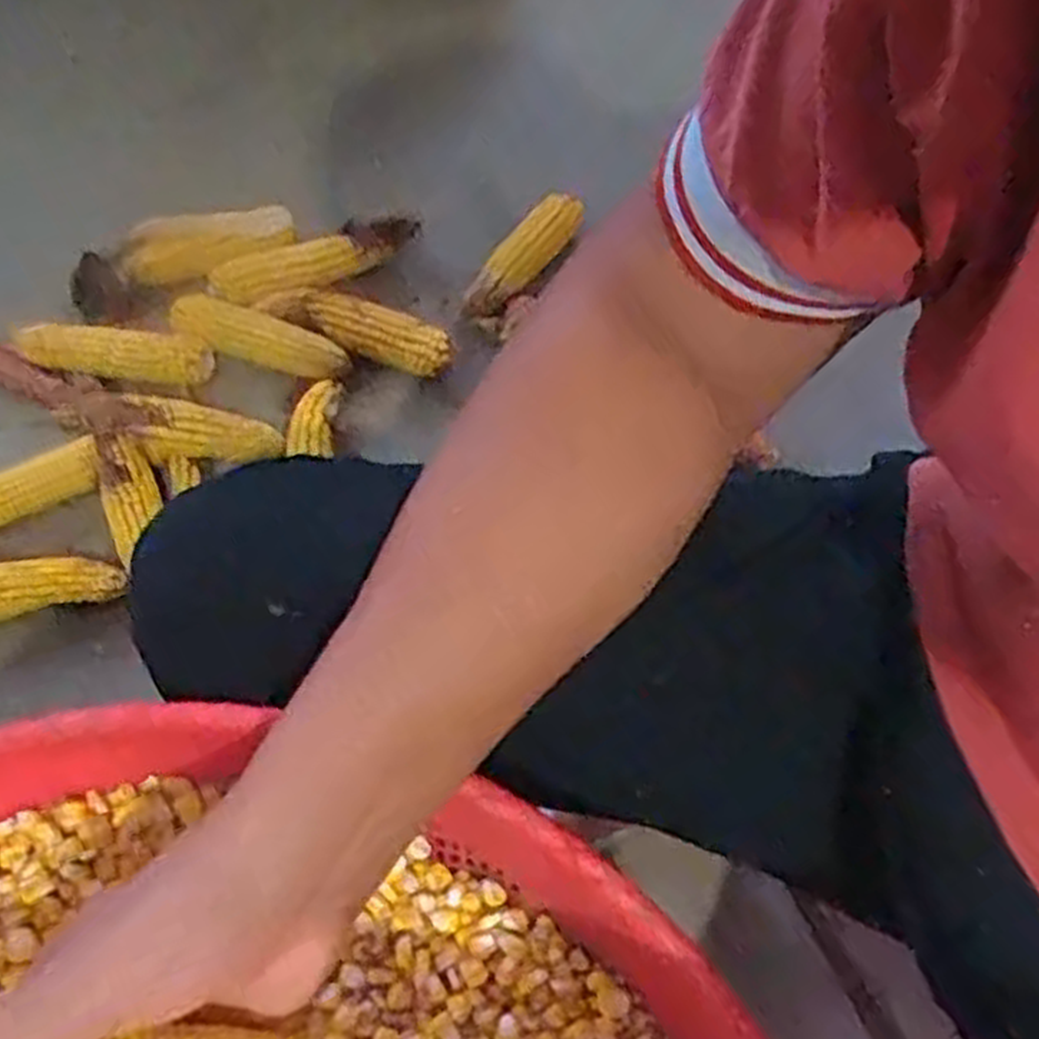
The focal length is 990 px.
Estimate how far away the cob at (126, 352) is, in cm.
93.6
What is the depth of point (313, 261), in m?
0.997
